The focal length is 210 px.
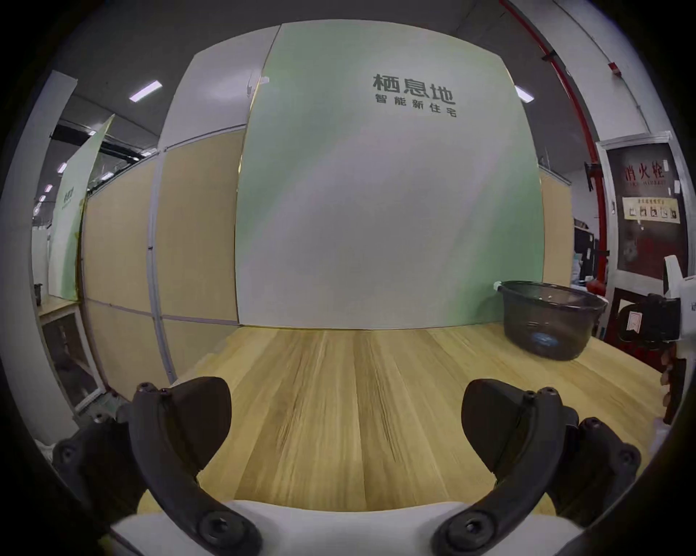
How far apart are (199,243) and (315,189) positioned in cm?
40.9

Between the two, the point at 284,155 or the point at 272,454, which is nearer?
the point at 272,454

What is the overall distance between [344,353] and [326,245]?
289mm

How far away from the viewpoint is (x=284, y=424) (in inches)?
9.41

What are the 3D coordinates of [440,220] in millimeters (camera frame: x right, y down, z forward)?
(278, -175, 562)

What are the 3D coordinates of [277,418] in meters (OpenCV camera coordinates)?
(-0.104, 0.208, 0.249)

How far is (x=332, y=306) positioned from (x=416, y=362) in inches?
10.96

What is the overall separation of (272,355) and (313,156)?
1.782 ft

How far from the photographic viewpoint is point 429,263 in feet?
1.896

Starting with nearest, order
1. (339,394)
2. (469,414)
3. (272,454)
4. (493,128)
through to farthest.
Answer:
(469,414), (272,454), (339,394), (493,128)

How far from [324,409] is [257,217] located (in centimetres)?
51.4

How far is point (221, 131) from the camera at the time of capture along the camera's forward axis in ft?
1.630

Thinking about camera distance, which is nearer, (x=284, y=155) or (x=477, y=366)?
(x=477, y=366)

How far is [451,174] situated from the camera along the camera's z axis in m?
0.543

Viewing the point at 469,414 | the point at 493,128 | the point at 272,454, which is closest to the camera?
the point at 469,414

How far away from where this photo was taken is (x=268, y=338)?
517mm

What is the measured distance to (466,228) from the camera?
0.567 metres

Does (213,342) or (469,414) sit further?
(213,342)

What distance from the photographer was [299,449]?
0.655 feet

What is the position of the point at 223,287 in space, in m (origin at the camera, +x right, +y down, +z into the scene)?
(-0.385, 0.028, 0.566)

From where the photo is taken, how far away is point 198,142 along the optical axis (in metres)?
0.496

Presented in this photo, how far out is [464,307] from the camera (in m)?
0.600

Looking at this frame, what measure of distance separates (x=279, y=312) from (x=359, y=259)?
280 mm
